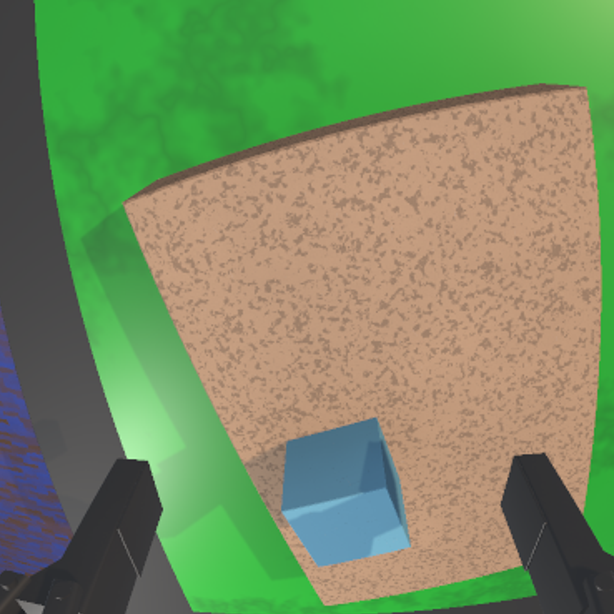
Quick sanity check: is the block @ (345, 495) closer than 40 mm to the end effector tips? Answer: Yes.
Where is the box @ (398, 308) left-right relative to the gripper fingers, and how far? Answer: 23 mm right.
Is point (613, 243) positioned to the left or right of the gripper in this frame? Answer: Right.
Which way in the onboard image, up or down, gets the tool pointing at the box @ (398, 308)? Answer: Up.
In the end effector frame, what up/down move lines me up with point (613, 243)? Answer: 50 mm up.
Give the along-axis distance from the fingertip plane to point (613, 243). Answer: 85 mm.
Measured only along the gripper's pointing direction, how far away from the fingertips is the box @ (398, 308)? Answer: 48 mm.
